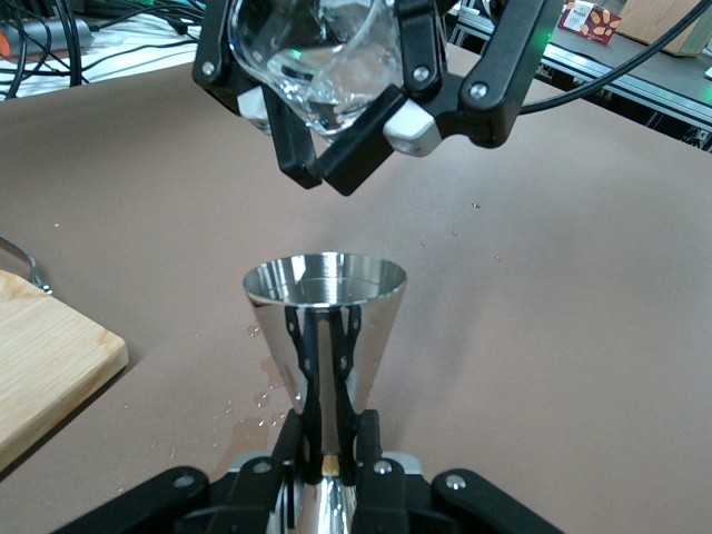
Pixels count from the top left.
### The cup at [323, 62] to point [106, 344], how far? Spell it out.
seven inches

### What distance separates the cup at [323, 62] from the camera? Spell it out.
six inches

### Length of the straight line joining the jigger at [323, 317] and point [432, 156]? Spell it out.
eighteen inches

### What depth does the camera see the jigger at [323, 317] at? Spell it out.
four inches

### How far is point [106, 344] from me, looking through this camera? Spell it out.
nine inches

### Estimate depth: point [432, 156]. Spell it out.
twenty-one inches

